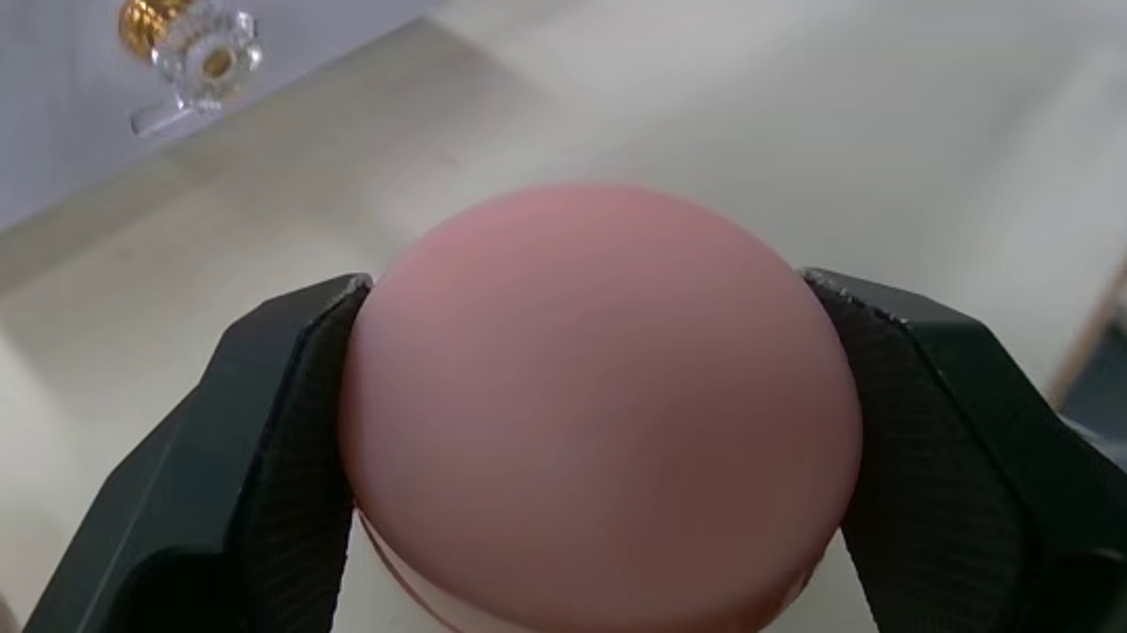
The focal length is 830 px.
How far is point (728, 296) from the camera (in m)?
0.081
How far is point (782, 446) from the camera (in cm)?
7.3
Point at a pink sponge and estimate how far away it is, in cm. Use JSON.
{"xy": [600, 425], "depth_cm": 7.3}
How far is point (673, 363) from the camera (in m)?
0.076
